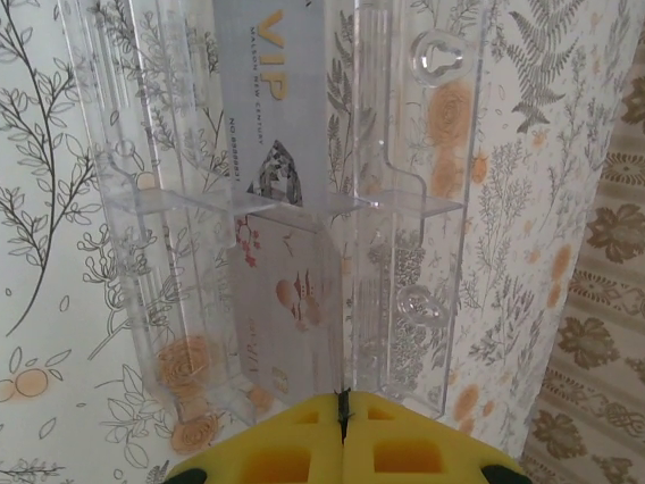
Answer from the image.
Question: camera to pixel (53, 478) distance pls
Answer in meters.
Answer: That's 0.200 m.

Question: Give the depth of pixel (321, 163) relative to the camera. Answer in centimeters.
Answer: I'd say 14.1 cm.

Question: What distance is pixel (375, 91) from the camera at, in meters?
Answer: Close to 0.244 m.

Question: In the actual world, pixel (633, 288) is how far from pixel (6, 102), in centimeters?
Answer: Roughly 57.0 cm.

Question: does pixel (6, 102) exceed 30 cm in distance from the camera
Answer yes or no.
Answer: no

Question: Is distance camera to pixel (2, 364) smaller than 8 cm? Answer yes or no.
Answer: no

